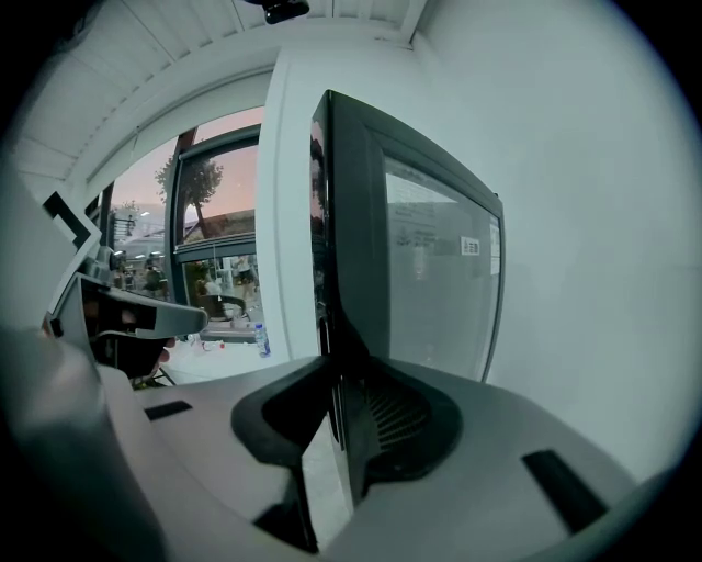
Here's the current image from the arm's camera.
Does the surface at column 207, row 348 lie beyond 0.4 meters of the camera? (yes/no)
Yes.
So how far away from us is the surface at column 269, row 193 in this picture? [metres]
Approximately 0.671 meters.
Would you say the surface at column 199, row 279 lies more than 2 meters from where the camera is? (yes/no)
No.
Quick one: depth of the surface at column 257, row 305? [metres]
Approximately 1.028 meters.
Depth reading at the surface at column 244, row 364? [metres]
Approximately 0.801 meters.
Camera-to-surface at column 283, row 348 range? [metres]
Approximately 0.758 meters.
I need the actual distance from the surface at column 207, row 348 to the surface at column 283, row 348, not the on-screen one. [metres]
Approximately 0.629 meters.
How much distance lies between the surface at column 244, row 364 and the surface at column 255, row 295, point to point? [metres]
Approximately 0.443 meters.
